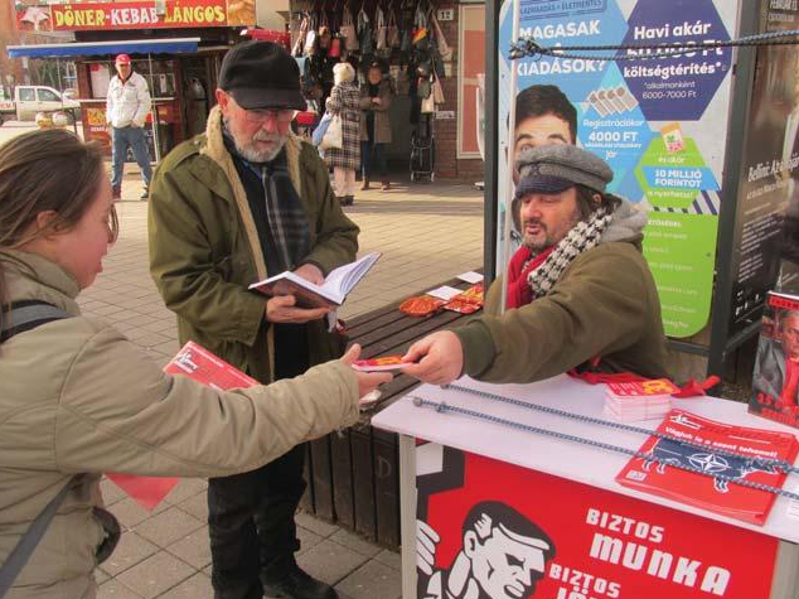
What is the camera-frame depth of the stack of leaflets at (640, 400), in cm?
181.2
